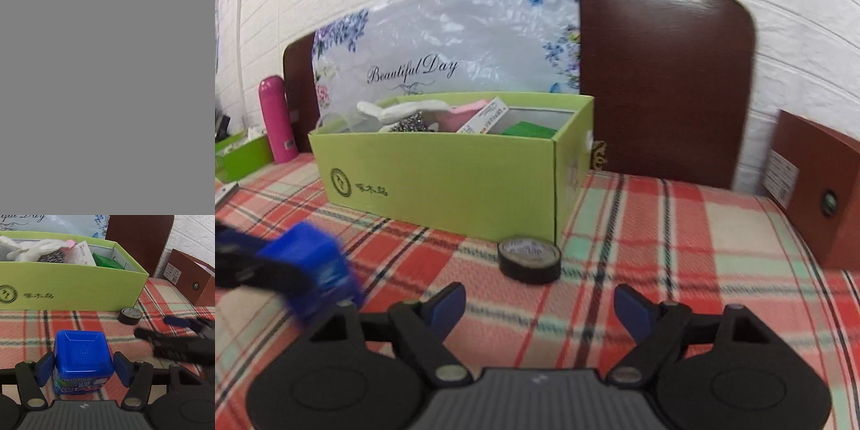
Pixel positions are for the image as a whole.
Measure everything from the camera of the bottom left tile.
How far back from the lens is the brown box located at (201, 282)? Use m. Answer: 0.375 m
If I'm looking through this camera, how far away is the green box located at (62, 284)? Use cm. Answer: 23.9 cm
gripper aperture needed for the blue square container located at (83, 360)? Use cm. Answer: 4.9 cm
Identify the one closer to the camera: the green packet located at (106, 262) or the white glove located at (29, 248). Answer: the white glove
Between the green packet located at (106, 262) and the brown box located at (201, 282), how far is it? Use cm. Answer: 30.1 cm
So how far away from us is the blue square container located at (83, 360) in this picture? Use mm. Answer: 135 mm
